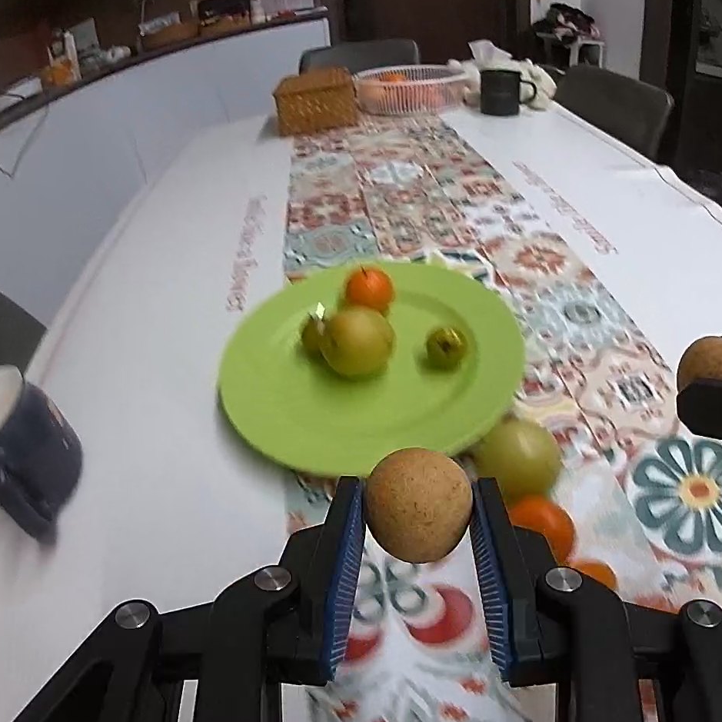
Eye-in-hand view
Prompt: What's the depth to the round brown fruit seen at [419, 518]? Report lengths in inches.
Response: 4.2 in

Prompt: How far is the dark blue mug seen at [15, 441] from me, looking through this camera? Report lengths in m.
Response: 0.220 m

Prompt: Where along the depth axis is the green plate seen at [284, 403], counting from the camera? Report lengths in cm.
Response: 31.5 cm

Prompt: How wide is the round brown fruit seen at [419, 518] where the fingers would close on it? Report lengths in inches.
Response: 1.0 in

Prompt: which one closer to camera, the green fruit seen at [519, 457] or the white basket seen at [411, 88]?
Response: the green fruit

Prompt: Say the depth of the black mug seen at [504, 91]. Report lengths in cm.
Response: 82.1 cm

